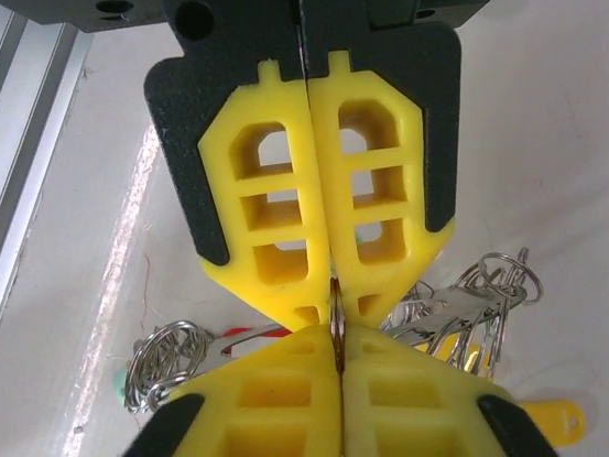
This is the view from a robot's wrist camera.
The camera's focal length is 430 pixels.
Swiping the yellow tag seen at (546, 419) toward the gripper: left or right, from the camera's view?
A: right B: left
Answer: B: left
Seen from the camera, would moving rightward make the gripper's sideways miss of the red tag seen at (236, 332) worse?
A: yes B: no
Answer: A: yes
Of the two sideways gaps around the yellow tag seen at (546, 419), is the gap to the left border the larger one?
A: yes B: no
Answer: A: yes
